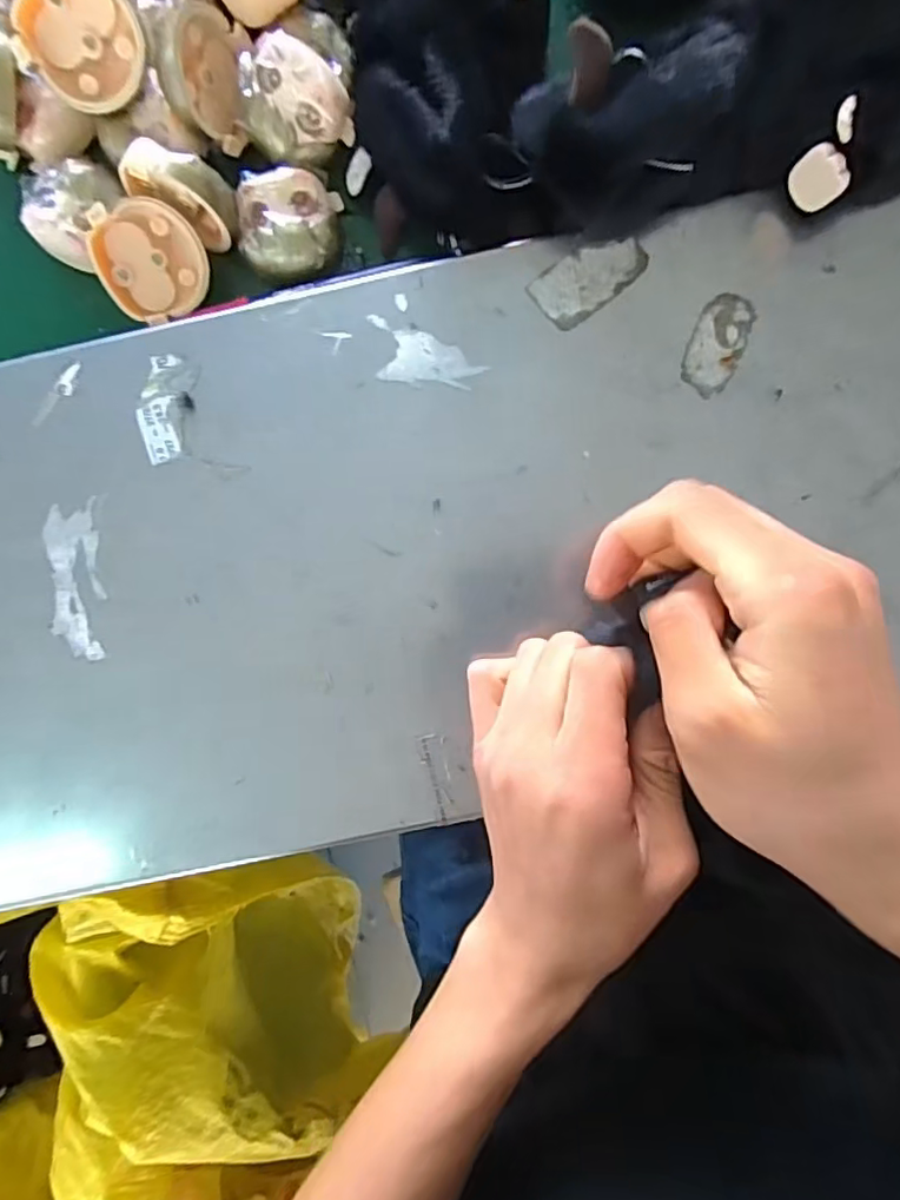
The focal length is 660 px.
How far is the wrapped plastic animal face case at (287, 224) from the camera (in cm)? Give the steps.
Endpoints: (287, 166), (287, 283)
Real size ≈ 5.3 cm
Size in the image = 283 - 166 = 117 px
Depth = focal length · real size / size in the image = 660 · 5.3 / 117 = 29.9 cm
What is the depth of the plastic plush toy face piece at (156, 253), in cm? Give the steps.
Endpoints: (148, 197), (149, 325)
Real size ≈ 5.9 cm
Size in the image = √((149 - 148)² + (325 - 197)²) = 128 px
Depth = focal length · real size / size in the image = 660 · 5.9 / 128 = 30.4 cm
